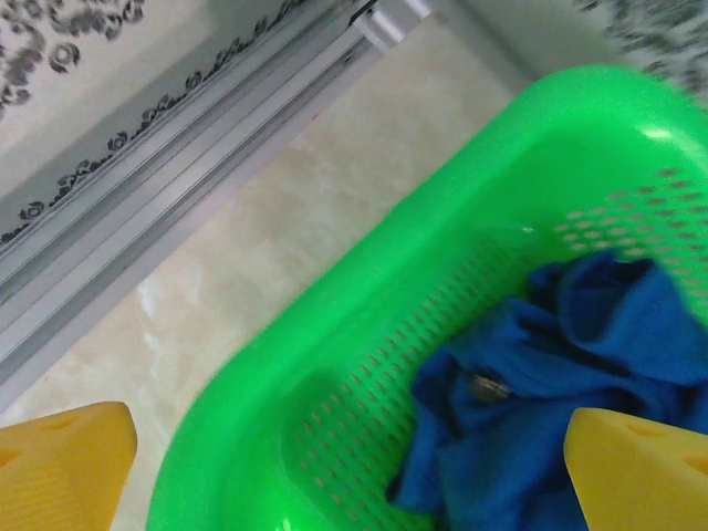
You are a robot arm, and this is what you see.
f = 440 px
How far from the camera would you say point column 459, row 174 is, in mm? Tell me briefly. Seen from the camera, point column 459, row 174 lies at a depth of 147 millimetres.
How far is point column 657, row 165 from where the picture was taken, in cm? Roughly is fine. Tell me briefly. Point column 657, row 165 sits 17 centimetres from the camera.
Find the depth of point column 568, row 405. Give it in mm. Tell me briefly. The distance between the lens and point column 568, row 405 is 190 millimetres.
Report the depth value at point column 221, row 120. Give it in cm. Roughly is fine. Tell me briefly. Relative to the camera, point column 221, row 120 sits at a depth of 24 centimetres.
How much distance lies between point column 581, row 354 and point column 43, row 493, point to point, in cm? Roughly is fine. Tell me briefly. Taking depth into account, point column 581, row 354 and point column 43, row 493 are 20 centimetres apart.
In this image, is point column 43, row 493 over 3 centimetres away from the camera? yes
